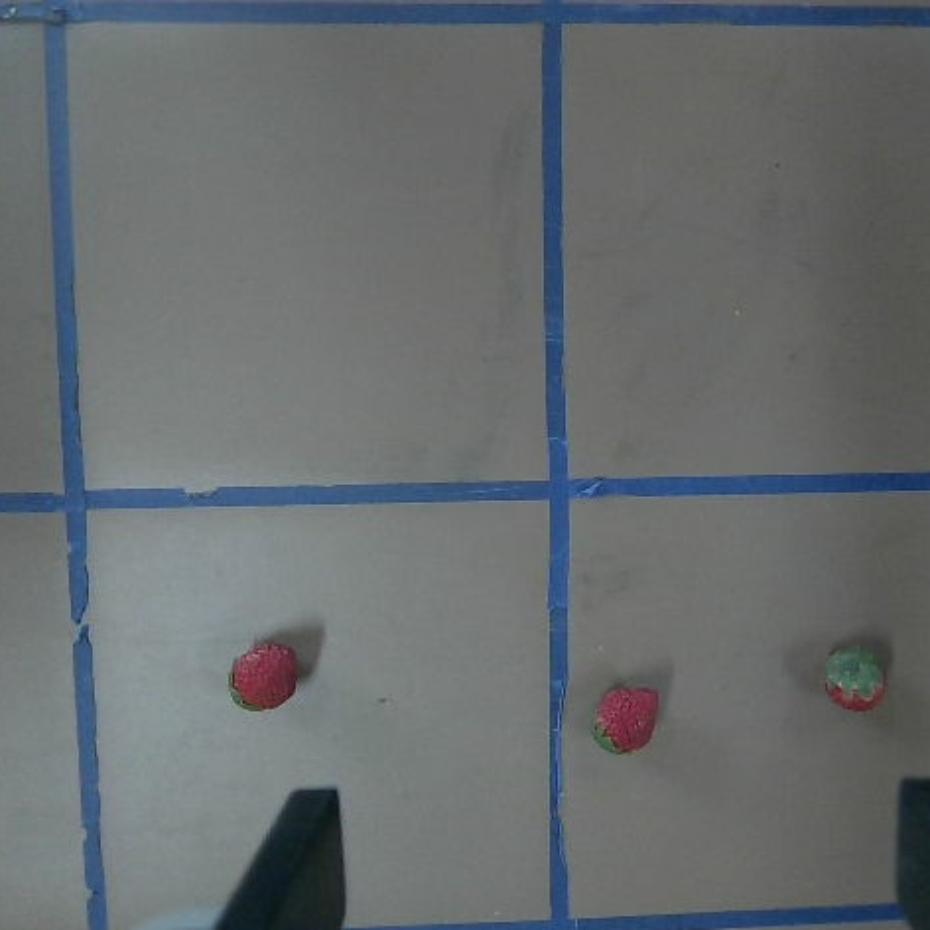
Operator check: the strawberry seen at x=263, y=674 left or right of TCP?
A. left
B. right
A

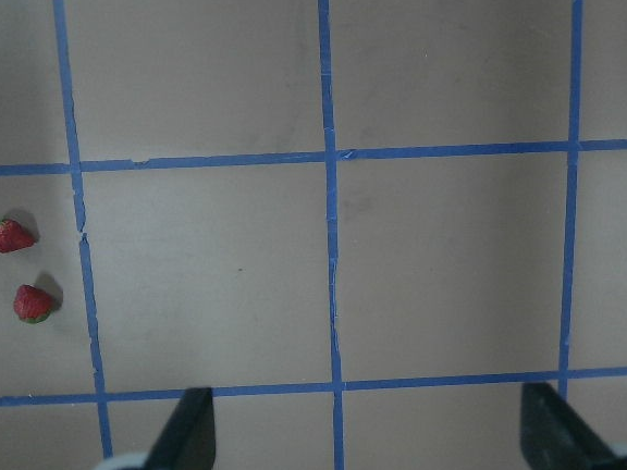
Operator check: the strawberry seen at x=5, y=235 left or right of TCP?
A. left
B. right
A

